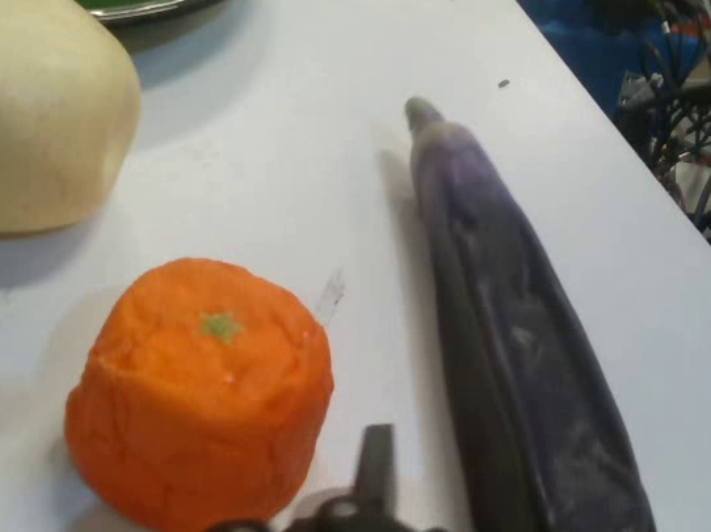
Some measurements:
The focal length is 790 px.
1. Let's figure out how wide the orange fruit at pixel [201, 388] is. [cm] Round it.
approximately 6 cm
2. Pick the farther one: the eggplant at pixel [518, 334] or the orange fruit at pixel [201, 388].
the eggplant
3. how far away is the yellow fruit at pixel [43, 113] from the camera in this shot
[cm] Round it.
approximately 20 cm
